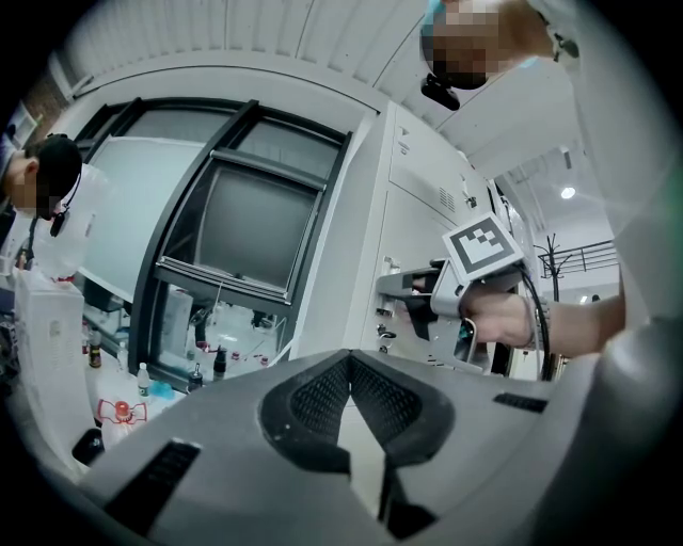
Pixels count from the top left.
The depth at the point at <447, 150> is 478mm.
The depth at the point at <382, 234> is 291mm.
The depth at the point at <282, 247> is 1064mm.
The depth at the point at <416, 182> is 358mm.
The depth at the point at <208, 325> is 896mm.
The depth at the point at <362, 304> is 256mm.
